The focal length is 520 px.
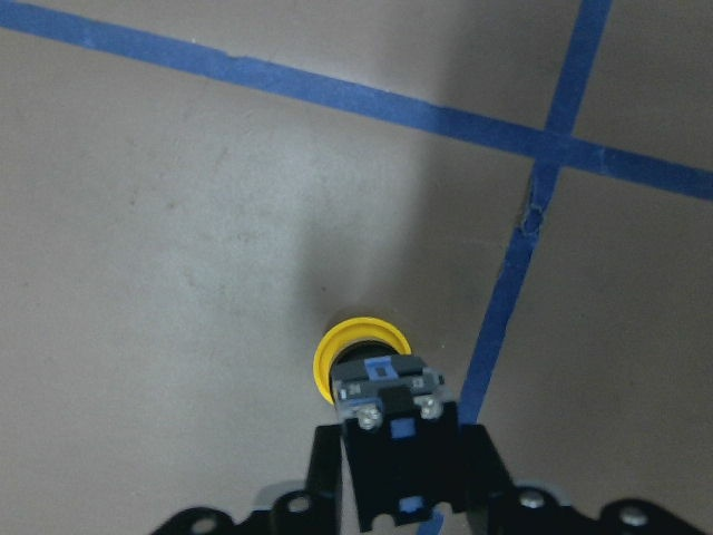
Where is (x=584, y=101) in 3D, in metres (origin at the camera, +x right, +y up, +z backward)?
(0.079, 0.058, -0.182)

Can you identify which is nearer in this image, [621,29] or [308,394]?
[621,29]

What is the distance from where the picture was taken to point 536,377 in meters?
0.209

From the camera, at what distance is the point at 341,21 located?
0.581 feet

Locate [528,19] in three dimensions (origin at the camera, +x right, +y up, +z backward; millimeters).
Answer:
(57, 84, -175)

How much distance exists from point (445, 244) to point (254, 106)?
86 millimetres

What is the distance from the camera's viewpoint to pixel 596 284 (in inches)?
7.82

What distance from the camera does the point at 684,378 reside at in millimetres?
207

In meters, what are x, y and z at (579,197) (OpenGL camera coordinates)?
(0.081, 0.025, -0.190)

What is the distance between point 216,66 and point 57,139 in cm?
6.6

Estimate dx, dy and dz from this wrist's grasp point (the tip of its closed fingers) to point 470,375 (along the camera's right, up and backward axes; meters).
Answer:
(0.033, 0.014, -0.049)

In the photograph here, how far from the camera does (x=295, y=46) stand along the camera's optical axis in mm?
180

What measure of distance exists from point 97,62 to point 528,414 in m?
0.213

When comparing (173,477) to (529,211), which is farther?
(173,477)

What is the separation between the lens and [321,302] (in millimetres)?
203

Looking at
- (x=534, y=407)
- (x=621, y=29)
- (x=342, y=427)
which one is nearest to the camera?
(x=342, y=427)

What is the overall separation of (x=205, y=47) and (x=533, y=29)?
4.48 inches

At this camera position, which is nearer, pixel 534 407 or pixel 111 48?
pixel 111 48

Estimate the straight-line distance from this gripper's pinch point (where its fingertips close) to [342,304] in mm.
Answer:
64

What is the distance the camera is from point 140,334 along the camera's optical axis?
0.208 metres

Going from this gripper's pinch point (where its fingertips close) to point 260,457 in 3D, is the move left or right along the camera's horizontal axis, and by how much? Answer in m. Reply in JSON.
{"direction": "left", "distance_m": 0.055}

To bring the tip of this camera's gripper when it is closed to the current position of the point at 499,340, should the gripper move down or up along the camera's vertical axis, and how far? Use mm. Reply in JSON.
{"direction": "up", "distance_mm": 29}

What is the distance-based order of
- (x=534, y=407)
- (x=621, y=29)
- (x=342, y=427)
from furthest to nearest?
(x=534, y=407) → (x=621, y=29) → (x=342, y=427)

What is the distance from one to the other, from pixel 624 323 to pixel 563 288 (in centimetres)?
2.9

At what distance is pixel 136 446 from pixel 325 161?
147 millimetres

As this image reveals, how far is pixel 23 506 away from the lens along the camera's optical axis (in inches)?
9.13

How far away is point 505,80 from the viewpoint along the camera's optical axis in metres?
0.181
